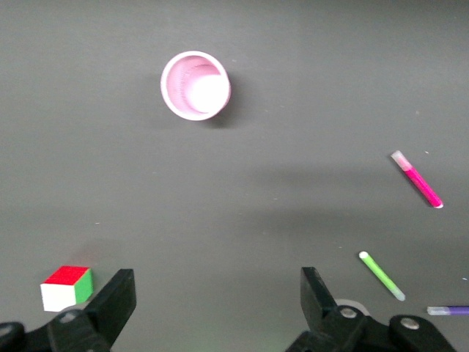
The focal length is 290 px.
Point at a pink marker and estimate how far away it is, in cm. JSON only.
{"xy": [418, 181], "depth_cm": 48.7}
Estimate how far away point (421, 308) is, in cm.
56.1
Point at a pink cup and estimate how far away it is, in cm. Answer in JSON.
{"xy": [196, 86], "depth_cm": 46.3}
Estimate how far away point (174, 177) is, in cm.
51.3
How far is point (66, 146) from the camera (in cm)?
50.5
